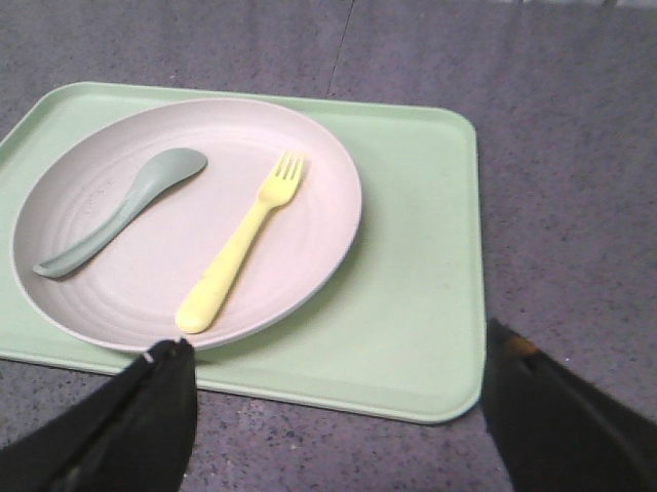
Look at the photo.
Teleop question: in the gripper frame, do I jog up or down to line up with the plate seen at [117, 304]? Down
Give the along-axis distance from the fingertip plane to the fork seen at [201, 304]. 0.172 metres
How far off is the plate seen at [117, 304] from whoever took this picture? 0.317 metres
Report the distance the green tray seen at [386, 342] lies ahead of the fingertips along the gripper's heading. 0.156 metres
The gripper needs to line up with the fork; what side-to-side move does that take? Left 0.079 metres
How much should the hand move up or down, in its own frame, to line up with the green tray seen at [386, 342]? Down 0.092 metres
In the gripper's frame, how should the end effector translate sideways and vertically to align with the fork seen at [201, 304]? Left 0.079 metres and down 0.076 metres
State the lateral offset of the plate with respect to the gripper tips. Left 0.134 metres
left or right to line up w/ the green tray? Right
